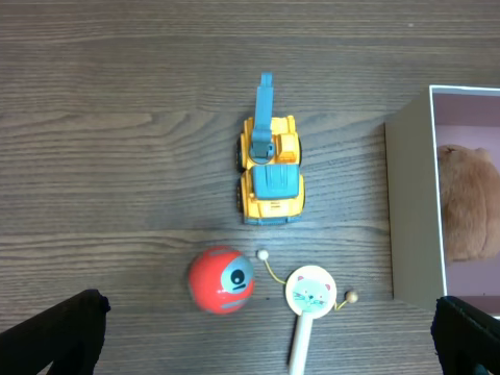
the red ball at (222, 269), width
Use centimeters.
About 5.4 cm across.

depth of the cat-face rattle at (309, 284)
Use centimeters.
It's about 33.1 cm away.

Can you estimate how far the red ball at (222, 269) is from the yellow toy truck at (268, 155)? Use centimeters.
Around 10.2 cm.

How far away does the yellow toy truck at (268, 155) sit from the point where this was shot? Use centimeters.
Estimated at 28.7 cm.

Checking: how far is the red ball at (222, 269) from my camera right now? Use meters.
I'd estimate 0.280 m.

